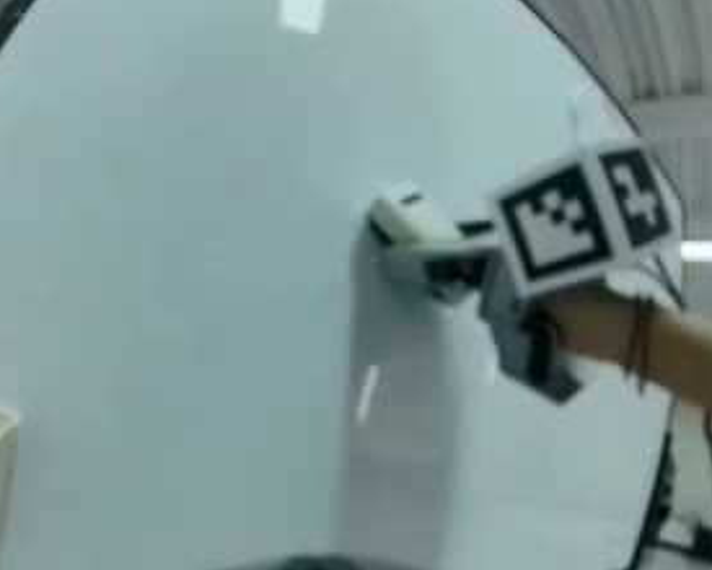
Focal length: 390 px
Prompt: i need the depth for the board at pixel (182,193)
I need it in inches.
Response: The depth of the board at pixel (182,193) is 11.0 inches.

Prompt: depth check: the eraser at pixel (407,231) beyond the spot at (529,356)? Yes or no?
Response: yes

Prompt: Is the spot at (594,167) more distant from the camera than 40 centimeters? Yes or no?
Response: no

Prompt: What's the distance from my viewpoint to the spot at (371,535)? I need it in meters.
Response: The z-distance from the camera to the spot at (371,535) is 0.322 meters.

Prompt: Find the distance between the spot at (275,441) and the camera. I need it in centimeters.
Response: The spot at (275,441) sits 28.9 centimeters from the camera.

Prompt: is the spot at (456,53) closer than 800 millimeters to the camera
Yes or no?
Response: yes

